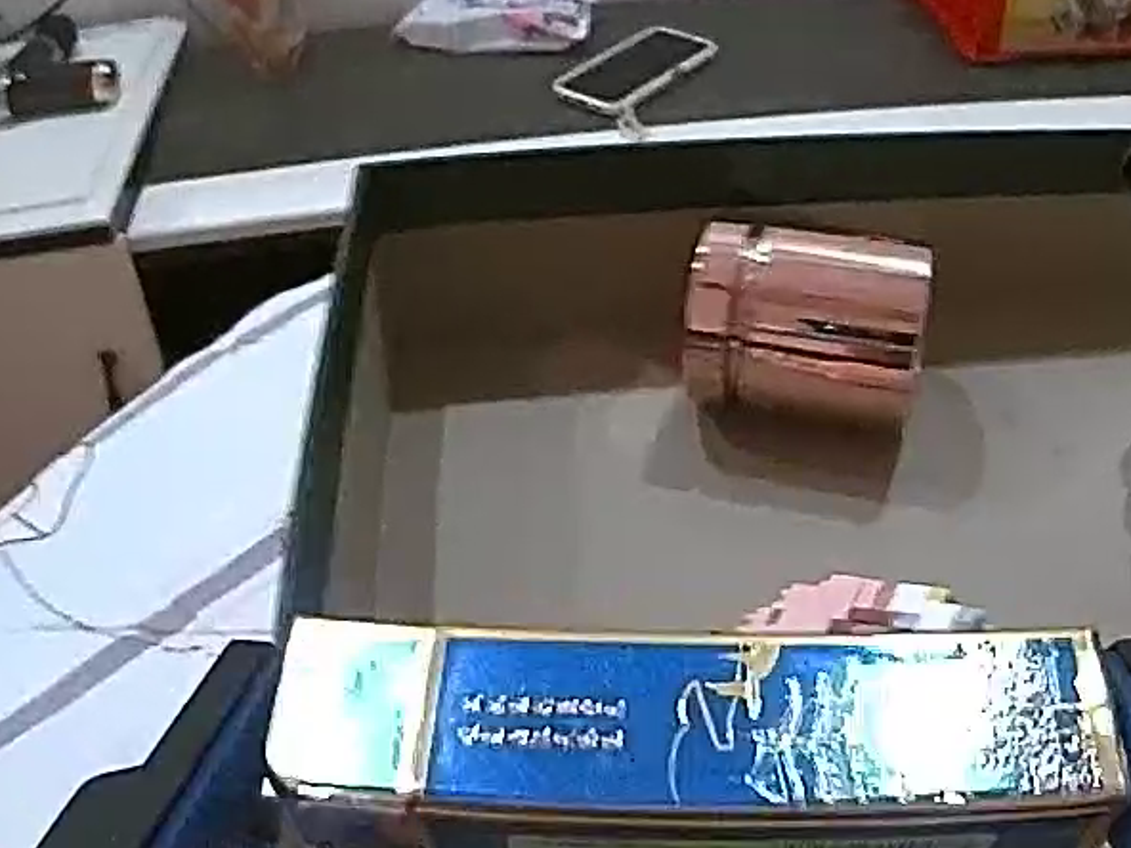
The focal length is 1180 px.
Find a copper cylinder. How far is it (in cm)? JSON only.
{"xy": [801, 319], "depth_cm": 24.8}
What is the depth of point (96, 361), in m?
0.925
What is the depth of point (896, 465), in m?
0.264
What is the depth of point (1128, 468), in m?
0.263
